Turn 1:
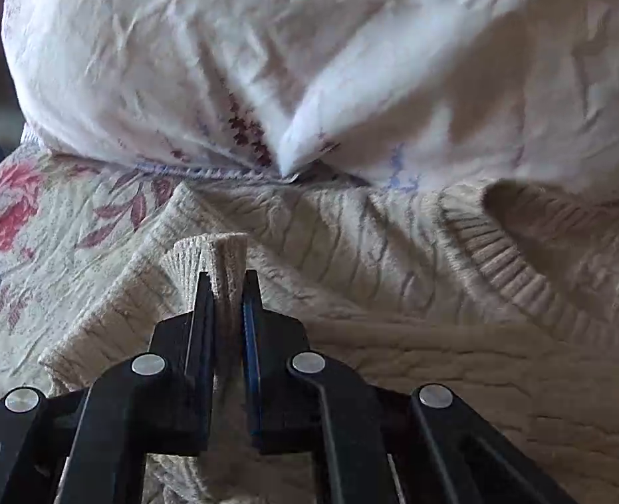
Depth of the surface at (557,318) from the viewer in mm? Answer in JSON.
{"estimate_mm": 165}
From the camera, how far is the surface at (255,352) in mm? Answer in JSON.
{"estimate_mm": 87}
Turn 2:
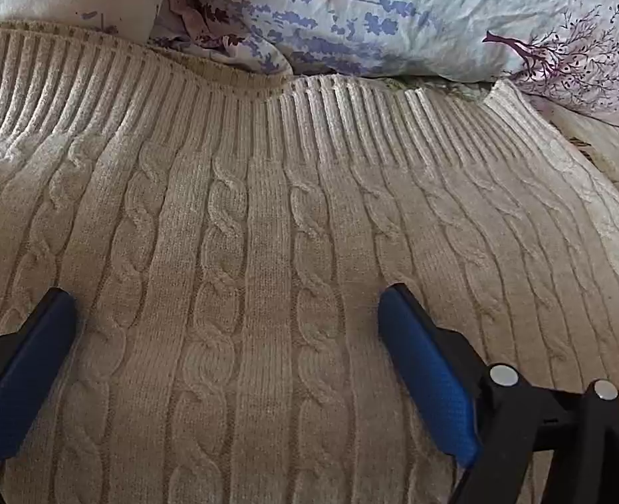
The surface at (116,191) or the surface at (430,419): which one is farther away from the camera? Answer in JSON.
{"estimate": "surface at (116,191)"}
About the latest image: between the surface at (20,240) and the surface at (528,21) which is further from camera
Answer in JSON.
{"estimate": "surface at (528,21)"}
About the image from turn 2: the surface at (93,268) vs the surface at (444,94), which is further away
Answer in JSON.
{"estimate": "surface at (444,94)"}
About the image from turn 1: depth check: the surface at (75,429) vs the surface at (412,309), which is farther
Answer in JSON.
{"estimate": "surface at (412,309)"}
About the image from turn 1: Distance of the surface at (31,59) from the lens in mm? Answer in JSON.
{"estimate_mm": 232}
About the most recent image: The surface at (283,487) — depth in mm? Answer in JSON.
{"estimate_mm": 82}
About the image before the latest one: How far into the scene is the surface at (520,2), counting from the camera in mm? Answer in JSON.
{"estimate_mm": 116}
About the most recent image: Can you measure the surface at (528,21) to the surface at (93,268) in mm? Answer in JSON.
{"estimate_mm": 220}
